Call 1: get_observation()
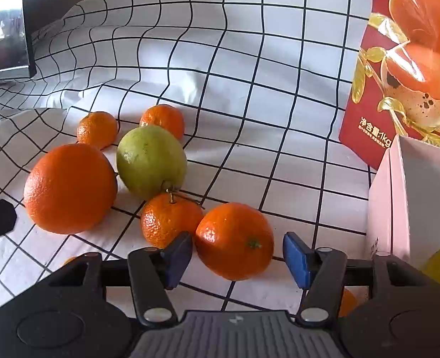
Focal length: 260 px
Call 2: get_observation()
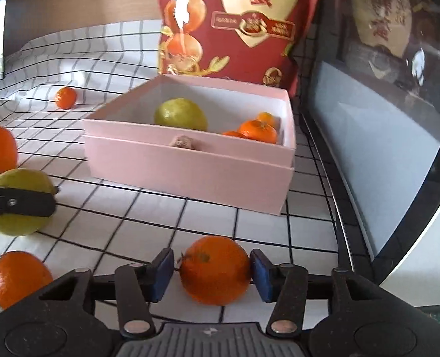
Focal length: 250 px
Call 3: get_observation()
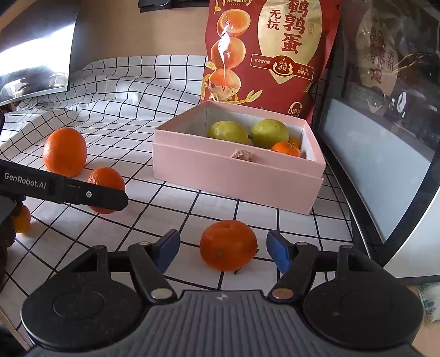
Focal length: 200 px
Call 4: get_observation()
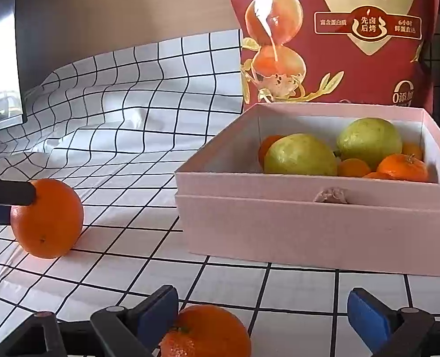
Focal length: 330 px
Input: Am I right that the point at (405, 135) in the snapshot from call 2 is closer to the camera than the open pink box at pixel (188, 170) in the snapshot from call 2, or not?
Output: Yep.
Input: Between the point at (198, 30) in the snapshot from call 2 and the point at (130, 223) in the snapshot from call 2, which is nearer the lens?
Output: point at (130, 223) in the snapshot from call 2
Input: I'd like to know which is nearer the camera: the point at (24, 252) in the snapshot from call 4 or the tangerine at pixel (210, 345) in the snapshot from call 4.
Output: tangerine at pixel (210, 345) in the snapshot from call 4
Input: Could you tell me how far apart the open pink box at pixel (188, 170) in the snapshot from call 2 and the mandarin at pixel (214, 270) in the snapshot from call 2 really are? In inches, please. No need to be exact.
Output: 4
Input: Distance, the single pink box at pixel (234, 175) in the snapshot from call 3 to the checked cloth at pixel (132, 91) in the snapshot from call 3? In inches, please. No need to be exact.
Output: 16
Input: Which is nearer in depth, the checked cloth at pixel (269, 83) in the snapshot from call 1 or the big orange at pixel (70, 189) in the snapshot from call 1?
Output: big orange
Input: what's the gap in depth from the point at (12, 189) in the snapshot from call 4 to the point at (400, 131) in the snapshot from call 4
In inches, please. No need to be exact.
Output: 4
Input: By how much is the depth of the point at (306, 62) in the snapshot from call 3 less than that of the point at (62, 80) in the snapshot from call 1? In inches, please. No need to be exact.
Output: 2
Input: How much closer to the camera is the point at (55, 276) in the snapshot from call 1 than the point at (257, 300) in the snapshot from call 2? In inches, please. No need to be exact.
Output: 3
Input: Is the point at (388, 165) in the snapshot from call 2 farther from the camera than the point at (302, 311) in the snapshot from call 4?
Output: Nope.
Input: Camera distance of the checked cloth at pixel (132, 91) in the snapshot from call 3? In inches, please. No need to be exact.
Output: 18
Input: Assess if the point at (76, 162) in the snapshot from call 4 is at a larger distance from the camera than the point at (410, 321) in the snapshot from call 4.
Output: Yep.
